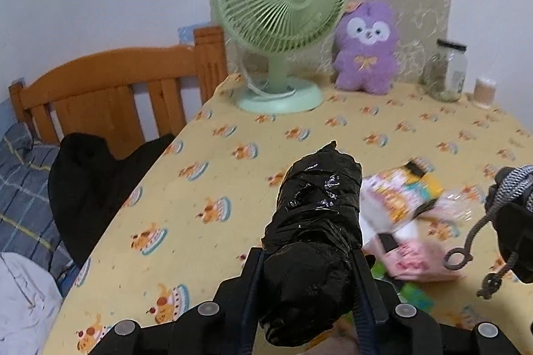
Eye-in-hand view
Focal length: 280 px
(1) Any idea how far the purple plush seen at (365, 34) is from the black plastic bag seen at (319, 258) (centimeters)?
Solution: It comes to 56.2 cm.
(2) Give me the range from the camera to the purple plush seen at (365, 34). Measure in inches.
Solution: The depth is 20.8 in.
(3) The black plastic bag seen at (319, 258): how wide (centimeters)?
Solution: It measures about 4.4 cm.
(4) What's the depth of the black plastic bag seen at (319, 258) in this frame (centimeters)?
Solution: The black plastic bag seen at (319, 258) sits about 9.7 cm away.
